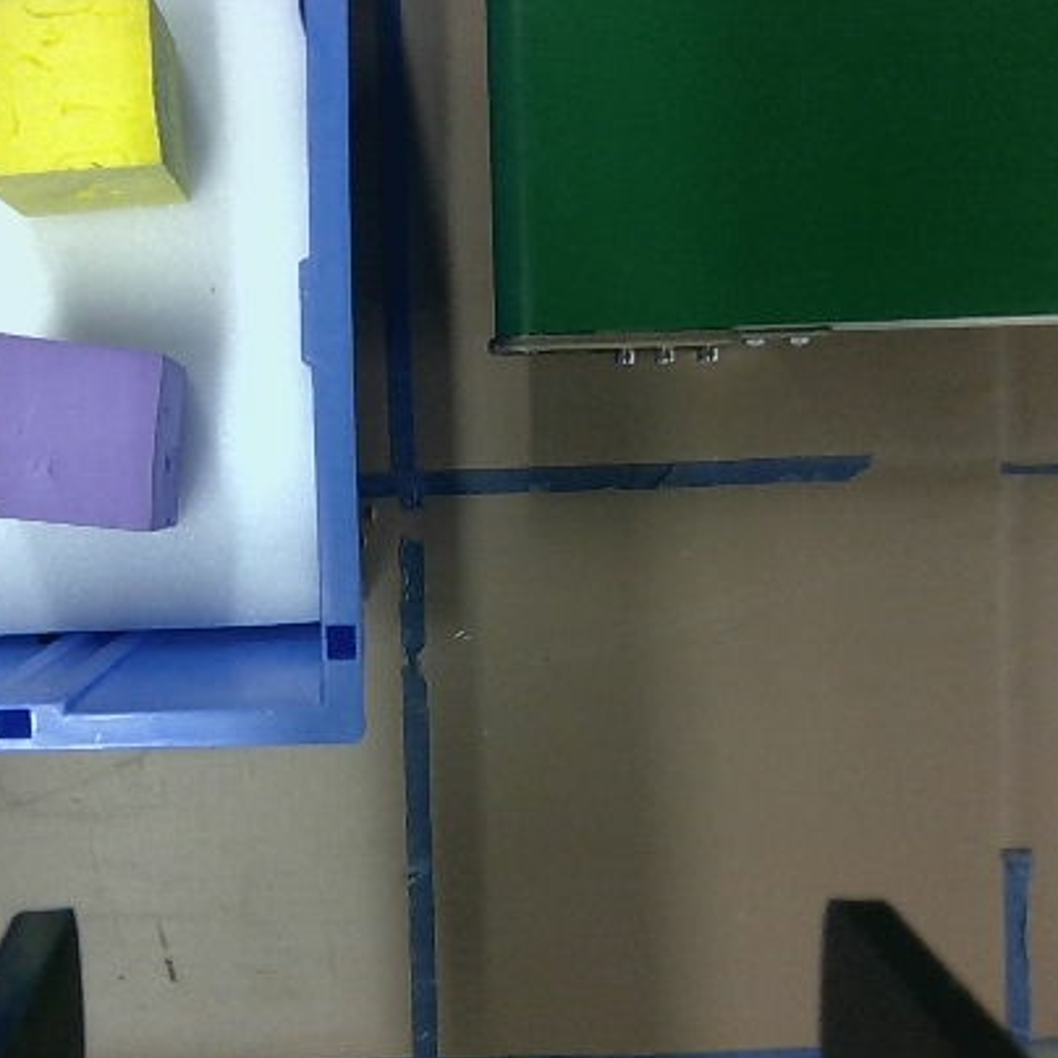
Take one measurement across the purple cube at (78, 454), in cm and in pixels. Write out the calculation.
Real size ≈ 5.8 cm
Opposite edges: (72, 524), (88, 344)
Size in pixels = √((88 − 72)² + (524 − 344)²) = 181 px
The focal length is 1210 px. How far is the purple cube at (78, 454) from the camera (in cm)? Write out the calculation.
Distance = focal length × real size ÷ size in pixels = 1210 × 5.8 ÷ 181 = 38.8 cm
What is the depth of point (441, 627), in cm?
48.0
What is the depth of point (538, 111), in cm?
40.4
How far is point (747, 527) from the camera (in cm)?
47.5
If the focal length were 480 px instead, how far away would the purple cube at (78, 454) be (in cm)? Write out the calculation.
Distance = focal length × real size ÷ size in pixels = 480 × 5.8 ÷ 181 = 15.4 cm
